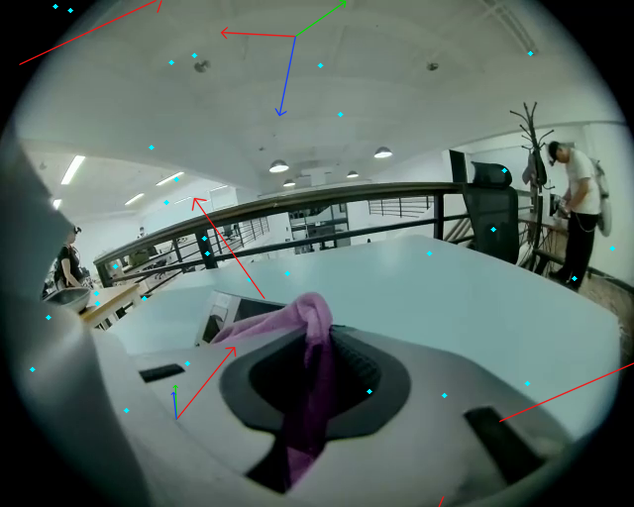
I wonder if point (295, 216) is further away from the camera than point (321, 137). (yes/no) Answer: yes
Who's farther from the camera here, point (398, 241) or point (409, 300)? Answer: point (398, 241)
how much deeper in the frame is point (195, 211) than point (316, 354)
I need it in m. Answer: approx. 3.745 meters
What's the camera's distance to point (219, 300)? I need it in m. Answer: approx. 0.160 meters
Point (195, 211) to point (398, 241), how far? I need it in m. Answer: approx. 5.459 meters
